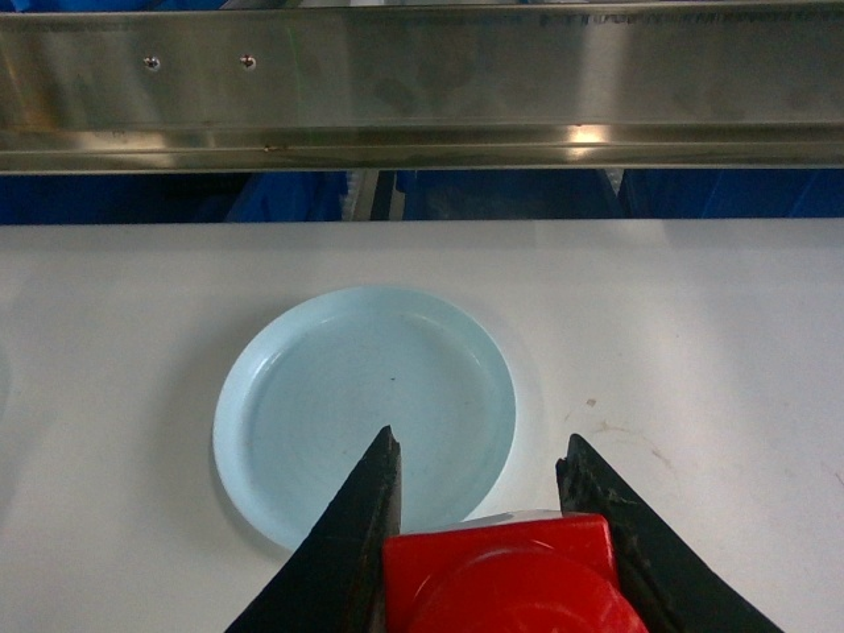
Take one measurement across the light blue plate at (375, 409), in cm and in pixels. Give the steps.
Actual span ≈ 18.4 cm
Opposite edges: (214, 433), (514, 390)
Apparent span = √((514 - 214)² + (433 - 390)²) = 303 px
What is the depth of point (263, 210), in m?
0.63
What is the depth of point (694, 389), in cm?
35.1
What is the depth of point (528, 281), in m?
0.41
